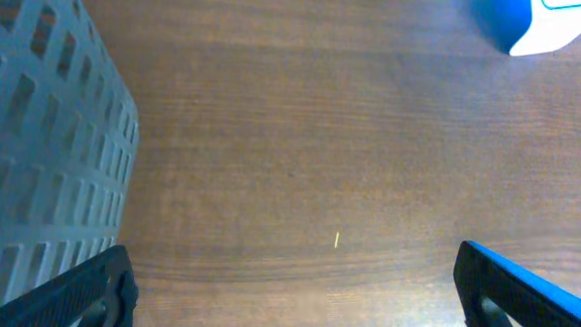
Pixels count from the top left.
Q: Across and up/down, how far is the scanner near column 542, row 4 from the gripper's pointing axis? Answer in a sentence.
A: To center the scanner near column 542, row 4 on the tool axis, the gripper moves 284 mm right and 55 mm up.
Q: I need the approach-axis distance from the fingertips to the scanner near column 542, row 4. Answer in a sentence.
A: To be level with the scanner near column 542, row 4, the gripper must still advance 339 mm.
